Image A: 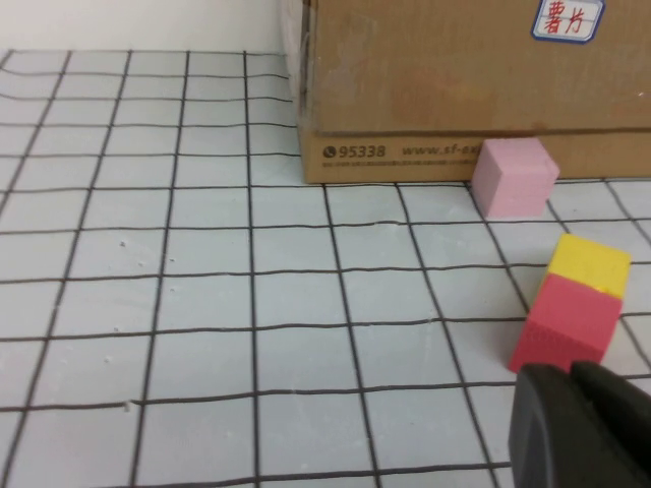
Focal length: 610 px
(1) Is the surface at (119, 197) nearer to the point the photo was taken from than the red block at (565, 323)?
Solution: No.
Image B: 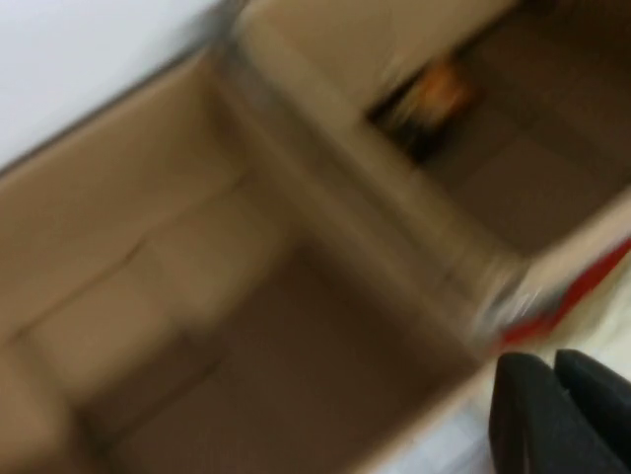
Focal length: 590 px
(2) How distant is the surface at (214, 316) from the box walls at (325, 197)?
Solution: Approx. 117 mm.
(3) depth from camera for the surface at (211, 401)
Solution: Approx. 374 mm.
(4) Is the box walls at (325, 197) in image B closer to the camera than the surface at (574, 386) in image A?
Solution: No.
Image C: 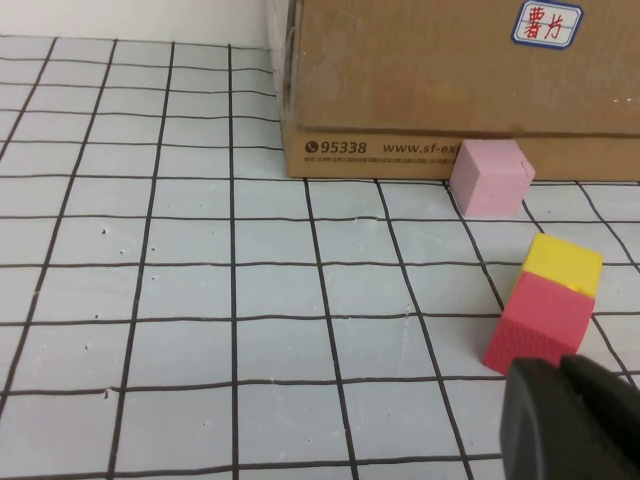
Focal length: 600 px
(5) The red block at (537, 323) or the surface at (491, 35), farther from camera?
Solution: The surface at (491, 35).
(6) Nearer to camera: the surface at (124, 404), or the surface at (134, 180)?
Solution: The surface at (124, 404).
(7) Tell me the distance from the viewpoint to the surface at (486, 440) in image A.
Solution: Approx. 271 mm.
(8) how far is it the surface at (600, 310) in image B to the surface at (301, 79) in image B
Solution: Approx. 256 mm.
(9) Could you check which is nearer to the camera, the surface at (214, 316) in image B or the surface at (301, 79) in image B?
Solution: The surface at (301, 79) in image B.
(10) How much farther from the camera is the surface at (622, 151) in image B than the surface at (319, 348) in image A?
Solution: 118 mm.
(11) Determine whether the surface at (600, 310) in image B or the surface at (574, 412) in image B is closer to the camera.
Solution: The surface at (574, 412) in image B.
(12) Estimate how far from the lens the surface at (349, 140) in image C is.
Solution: Approx. 384 mm.
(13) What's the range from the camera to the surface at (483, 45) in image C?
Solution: Approx. 348 mm.
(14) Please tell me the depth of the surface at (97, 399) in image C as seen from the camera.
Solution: Approx. 267 mm.
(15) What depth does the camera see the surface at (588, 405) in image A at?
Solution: Approx. 94 mm.
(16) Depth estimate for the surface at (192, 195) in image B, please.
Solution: Approx. 406 mm.
